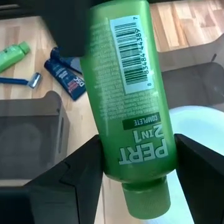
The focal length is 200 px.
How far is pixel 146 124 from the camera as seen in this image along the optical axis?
86 millimetres

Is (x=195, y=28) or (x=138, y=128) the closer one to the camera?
(x=138, y=128)

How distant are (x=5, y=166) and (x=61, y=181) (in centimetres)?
35.6

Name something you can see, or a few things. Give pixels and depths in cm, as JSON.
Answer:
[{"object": "green Pert bottle", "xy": [127, 100], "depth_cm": 8.5}]

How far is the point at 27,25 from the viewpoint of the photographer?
1.686 feet

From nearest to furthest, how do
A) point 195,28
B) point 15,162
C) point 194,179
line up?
point 194,179 < point 15,162 < point 195,28

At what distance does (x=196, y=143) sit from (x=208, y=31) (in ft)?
1.536

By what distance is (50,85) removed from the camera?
17.00 inches

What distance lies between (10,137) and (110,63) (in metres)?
0.363

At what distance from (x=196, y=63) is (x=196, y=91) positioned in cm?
6.7

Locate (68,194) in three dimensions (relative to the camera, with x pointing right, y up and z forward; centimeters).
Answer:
(-1.1, -2.2, 5.4)

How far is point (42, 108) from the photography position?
1.246 ft

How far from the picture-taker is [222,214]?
6.3cm

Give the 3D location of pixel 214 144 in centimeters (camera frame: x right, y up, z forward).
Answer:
(7.7, -2.5, 14.8)

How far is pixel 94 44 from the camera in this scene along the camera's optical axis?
0.083 metres

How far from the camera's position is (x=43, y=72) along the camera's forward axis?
1.468 feet

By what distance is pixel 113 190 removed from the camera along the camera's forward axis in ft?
1.103

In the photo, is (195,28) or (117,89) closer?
(117,89)
